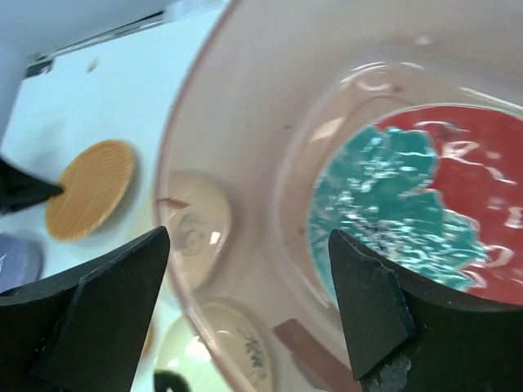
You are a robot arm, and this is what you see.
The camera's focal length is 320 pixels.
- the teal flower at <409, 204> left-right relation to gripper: Right.
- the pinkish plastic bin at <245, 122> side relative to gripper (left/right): Left.
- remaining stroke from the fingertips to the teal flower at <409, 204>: 9.7 cm.
